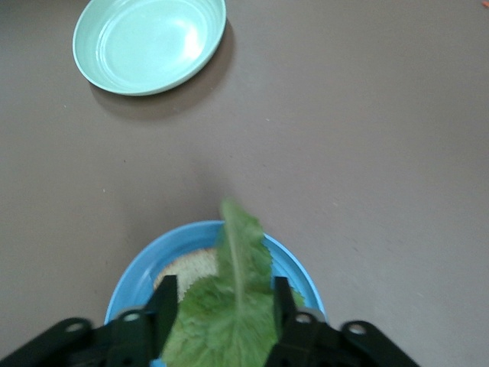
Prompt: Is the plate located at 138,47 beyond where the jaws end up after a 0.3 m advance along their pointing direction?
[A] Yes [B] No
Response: B

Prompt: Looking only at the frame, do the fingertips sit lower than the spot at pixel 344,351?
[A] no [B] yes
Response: A

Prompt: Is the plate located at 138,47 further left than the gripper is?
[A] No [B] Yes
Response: B

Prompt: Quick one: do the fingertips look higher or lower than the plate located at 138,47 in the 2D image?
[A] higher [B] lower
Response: B

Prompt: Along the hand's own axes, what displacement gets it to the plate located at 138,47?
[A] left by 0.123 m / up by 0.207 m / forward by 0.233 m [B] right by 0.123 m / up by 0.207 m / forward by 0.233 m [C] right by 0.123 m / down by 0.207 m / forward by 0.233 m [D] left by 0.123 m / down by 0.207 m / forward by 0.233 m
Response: A

